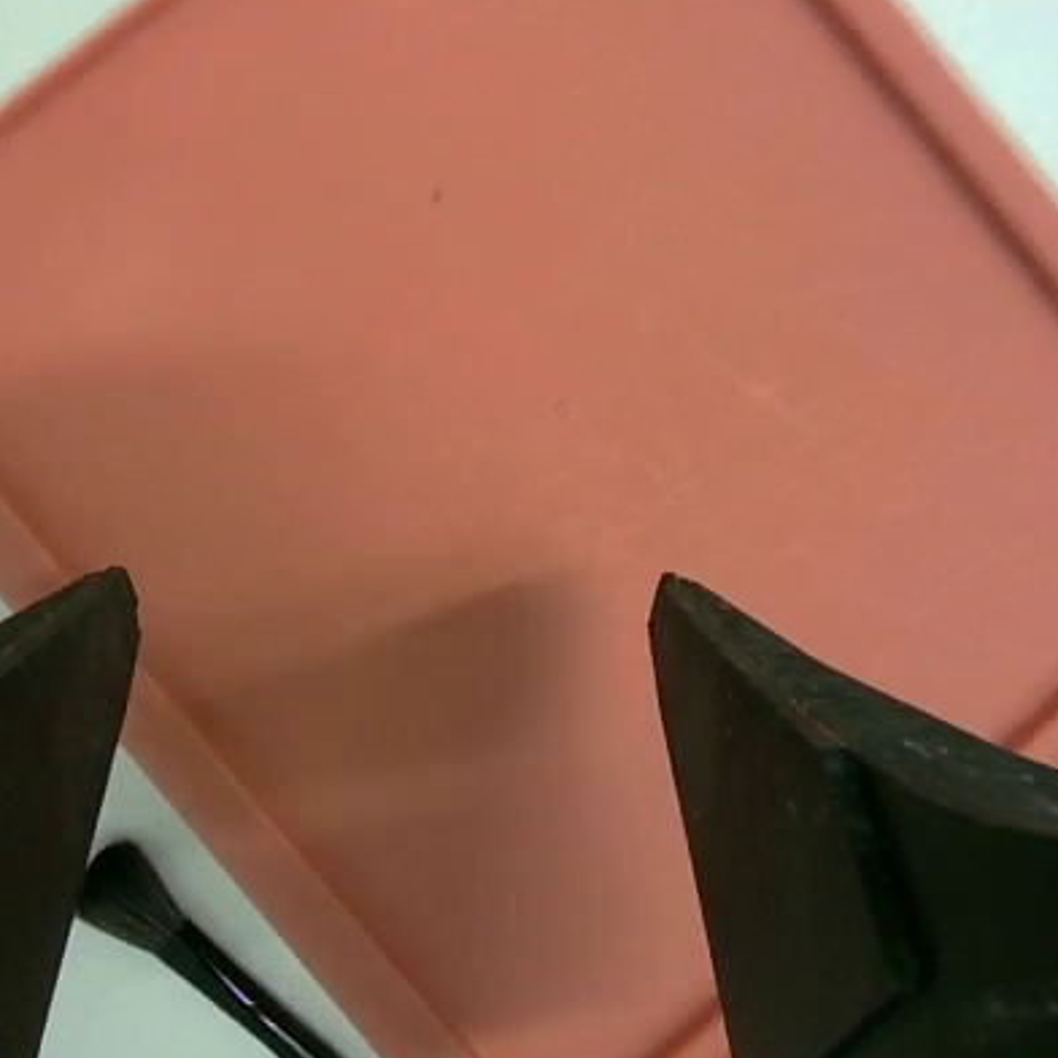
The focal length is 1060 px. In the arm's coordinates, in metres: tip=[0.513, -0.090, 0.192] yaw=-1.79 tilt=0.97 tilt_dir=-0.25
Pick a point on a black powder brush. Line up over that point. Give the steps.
Black powder brush: at (125, 900)
Spot straight below the gripper: (391, 589)
Error right in the picture ≈ -0.079 m
Error up in the picture ≈ -0.093 m
Picture right, in the arm's axes = (cos(yaw), sin(yaw)) = (cos(-1.79), sin(-1.79)) = (-0.217, -0.976)
Picture up, in the arm's axes = (-sin(yaw), cos(yaw)) = (0.976, -0.217)
Move = error right × picture right + error up × picture up = -0.079 × (-0.217, -0.976) + (-0.093) × (0.976, -0.217) = (-0.074, 0.097) m
New position = tip + move = (0.513, -0.090) + (-0.074, 0.097) = (0.439, 0.007) m
Length of the move = √((-0.074)² + 0.097²) = 0.122 m
Already lined up (within 0.02 m)? 0.122 ≥ 0.02, so no
